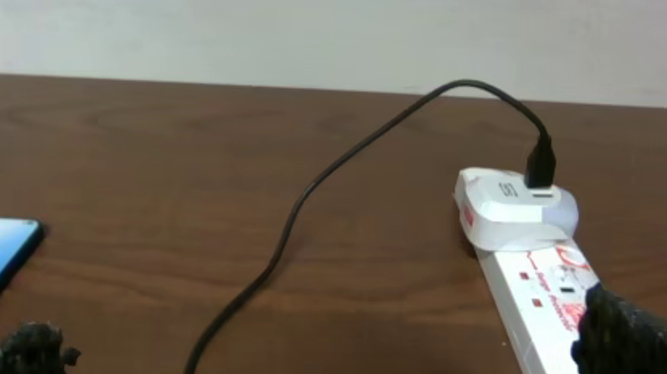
Is the white adapter at 519,222 left or right of the robot hand? Answer in JSON.
=> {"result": "right"}
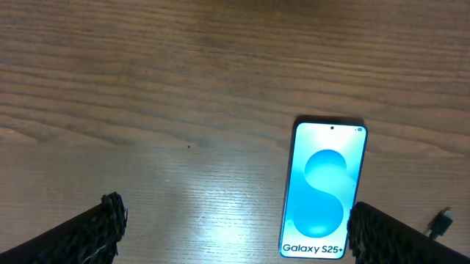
Is the phone at 328,141 left or right of the robot hand? Answer in JSON.
=> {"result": "right"}
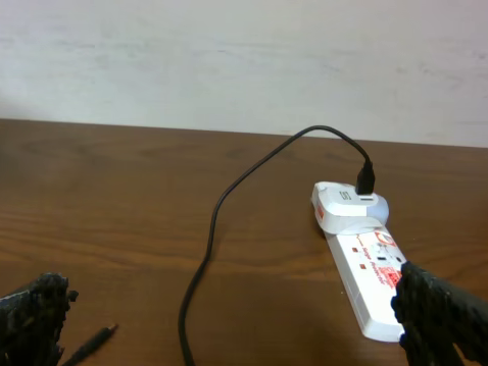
Is the white adapter at 351,214 left or right of the robot hand? Answer in JSON.
=> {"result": "right"}
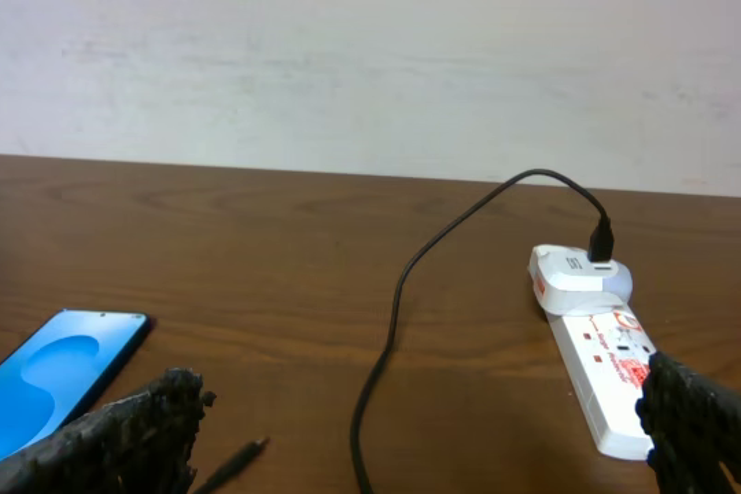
Is the phone at 48,382 left or right of the robot hand? Answer in JSON.
=> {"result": "left"}
